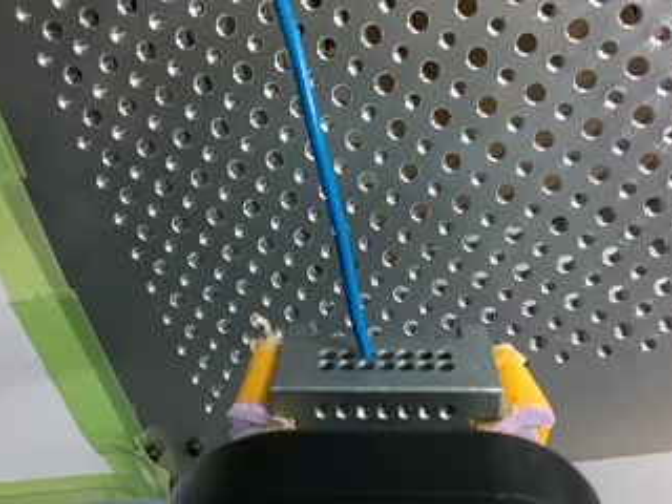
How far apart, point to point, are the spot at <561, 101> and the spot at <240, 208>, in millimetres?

approx. 152 mm

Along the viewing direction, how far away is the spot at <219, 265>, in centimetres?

approx. 32.2 cm

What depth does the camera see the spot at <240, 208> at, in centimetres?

approx. 30.6 cm

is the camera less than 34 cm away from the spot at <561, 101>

yes

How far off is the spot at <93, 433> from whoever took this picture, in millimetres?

approx. 390 mm

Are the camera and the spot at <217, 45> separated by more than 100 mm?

yes

